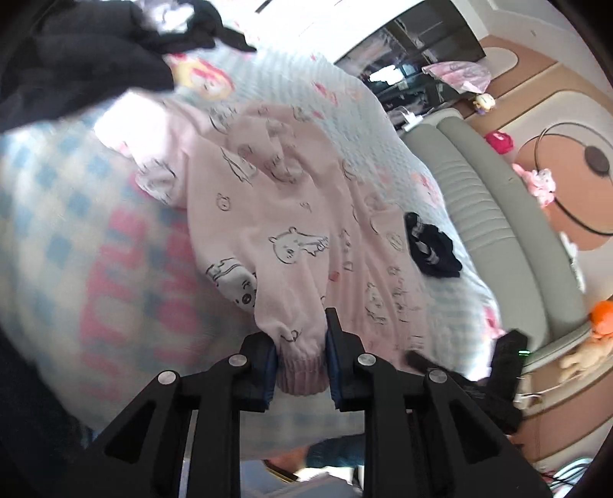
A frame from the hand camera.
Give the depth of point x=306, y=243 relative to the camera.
The depth is 0.143 metres.
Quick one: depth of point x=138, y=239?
0.106 metres.
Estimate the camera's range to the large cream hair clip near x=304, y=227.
I'd need a view that shows the large cream hair clip, and this one doesn't.
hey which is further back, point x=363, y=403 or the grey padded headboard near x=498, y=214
The grey padded headboard near x=498, y=214 is further away.
